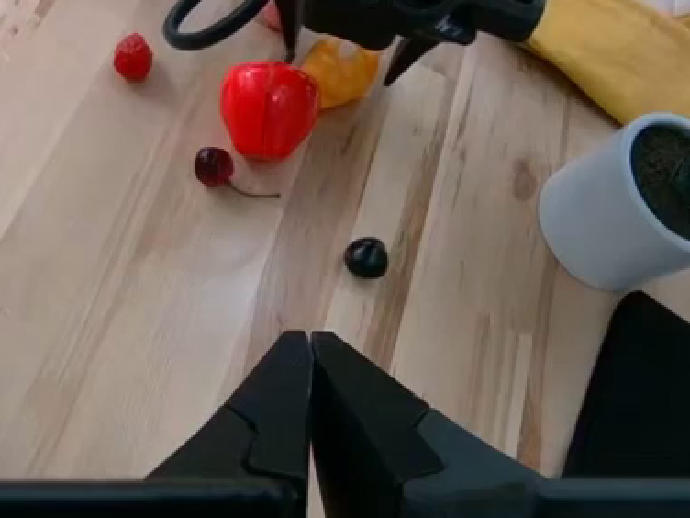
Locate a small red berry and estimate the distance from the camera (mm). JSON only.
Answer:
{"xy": [134, 56], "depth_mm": 331}

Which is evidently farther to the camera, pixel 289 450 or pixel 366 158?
pixel 366 158

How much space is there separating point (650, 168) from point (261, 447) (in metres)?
0.38

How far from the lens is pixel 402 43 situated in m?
0.36

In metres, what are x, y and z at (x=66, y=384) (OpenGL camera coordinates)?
(-0.137, -0.062, -0.276)

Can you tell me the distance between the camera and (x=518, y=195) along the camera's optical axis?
430 mm

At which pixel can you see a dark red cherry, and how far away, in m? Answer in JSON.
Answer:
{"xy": [215, 166], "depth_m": 0.328}

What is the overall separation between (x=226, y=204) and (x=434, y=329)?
5.69 inches

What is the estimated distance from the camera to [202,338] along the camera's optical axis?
311mm

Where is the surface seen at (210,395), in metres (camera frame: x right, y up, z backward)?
(-0.070, -0.071, -0.302)

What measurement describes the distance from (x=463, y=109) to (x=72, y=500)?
43.5 cm

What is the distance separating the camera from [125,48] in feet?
1.08

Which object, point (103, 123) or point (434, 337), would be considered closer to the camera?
point (103, 123)

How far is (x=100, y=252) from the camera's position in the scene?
0.998 ft

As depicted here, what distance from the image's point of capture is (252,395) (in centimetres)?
7.7

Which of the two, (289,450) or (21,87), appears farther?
(21,87)

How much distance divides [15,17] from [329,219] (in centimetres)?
22.4

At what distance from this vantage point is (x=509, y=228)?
0.42 meters

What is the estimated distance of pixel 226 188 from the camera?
0.35m
